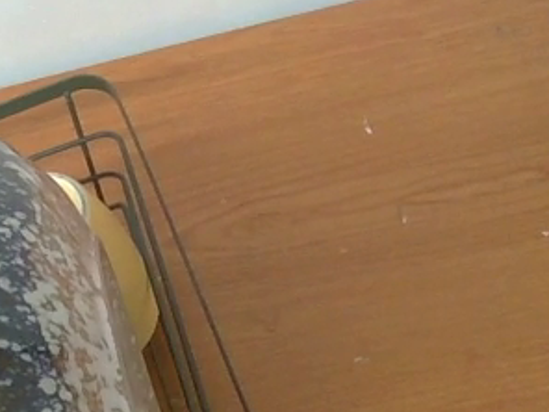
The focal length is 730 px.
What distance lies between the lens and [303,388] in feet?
1.304

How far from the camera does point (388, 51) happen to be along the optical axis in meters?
0.552

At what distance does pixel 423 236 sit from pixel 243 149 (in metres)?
0.136

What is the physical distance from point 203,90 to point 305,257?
170 mm

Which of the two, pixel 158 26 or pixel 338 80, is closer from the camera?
pixel 338 80

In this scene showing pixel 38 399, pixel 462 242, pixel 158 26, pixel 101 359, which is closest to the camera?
pixel 38 399

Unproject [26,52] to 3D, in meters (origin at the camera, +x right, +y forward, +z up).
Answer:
(-0.197, 0.570, 0.123)

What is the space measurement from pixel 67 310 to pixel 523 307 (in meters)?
0.325

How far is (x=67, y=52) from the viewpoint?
22.78 inches

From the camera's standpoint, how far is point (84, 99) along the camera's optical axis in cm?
55.9

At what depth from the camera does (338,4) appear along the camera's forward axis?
1.936ft

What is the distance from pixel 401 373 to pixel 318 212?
11.9cm

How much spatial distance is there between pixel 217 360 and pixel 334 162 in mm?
158

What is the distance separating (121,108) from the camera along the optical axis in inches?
21.33

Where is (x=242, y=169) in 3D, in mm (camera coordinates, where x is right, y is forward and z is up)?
(-23, 499, 24)

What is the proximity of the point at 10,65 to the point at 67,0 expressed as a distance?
0.254 ft

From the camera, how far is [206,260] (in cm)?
45.6

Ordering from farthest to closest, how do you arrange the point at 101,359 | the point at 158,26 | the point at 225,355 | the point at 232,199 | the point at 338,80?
the point at 158,26, the point at 338,80, the point at 232,199, the point at 225,355, the point at 101,359

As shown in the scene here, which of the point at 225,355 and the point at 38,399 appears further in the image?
the point at 225,355

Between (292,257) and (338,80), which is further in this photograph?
(338,80)

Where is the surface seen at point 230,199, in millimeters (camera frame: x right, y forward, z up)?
(-29, 484, 4)

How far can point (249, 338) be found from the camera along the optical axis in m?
0.420

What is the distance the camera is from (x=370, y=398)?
1.285ft
